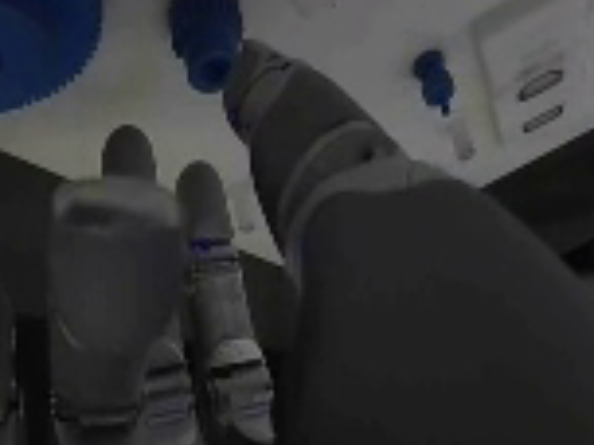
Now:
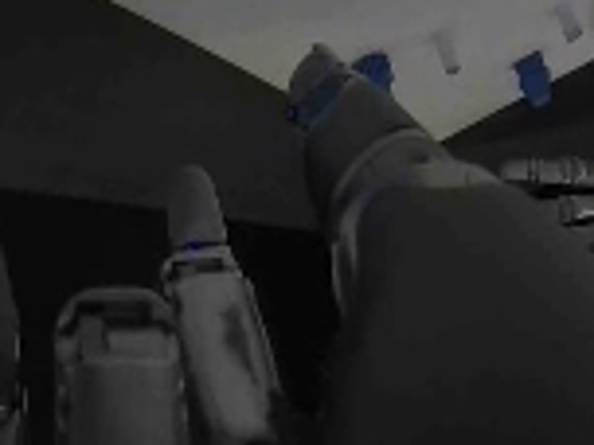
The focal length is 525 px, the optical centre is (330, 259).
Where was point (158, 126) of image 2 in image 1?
[18, 243]
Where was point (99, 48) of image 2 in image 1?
out of view
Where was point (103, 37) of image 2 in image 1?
out of view
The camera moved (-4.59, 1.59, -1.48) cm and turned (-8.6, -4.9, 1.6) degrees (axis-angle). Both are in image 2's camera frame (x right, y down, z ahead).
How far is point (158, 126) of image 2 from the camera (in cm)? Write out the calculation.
Match in image 1: (18, 243)
Lens distortion: too large to triangulate
Depth ≈ 25.3 cm
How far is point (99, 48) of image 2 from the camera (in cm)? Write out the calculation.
Match in image 1: out of view, so can't triangulate
Depth ≈ 18.6 cm
